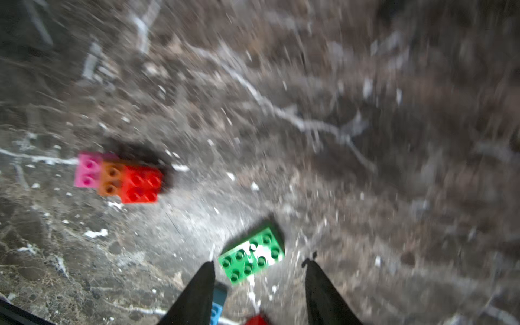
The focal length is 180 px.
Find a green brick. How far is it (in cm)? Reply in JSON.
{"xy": [253, 255], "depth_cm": 18.5}
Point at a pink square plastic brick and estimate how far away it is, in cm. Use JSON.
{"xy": [89, 159], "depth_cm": 18.1}
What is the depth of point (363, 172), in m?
0.19
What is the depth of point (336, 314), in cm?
6.0
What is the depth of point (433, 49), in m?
0.17
